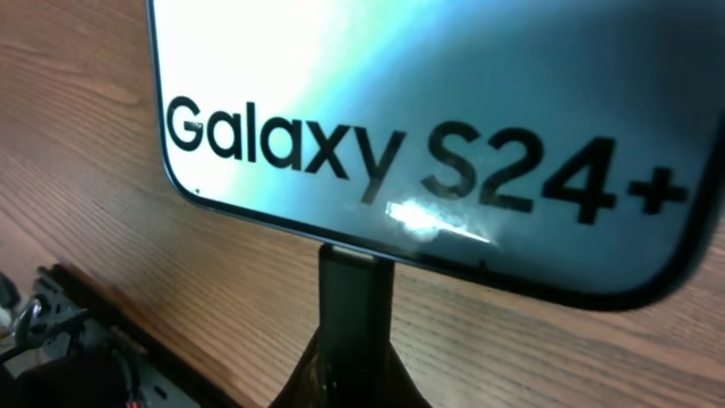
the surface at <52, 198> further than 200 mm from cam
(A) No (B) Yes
(B)
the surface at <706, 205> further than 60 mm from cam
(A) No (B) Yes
(A)
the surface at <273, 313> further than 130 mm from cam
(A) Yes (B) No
(A)
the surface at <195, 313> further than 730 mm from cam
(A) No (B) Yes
(A)
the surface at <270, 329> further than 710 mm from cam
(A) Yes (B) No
(B)
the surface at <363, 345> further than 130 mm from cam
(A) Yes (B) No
(B)
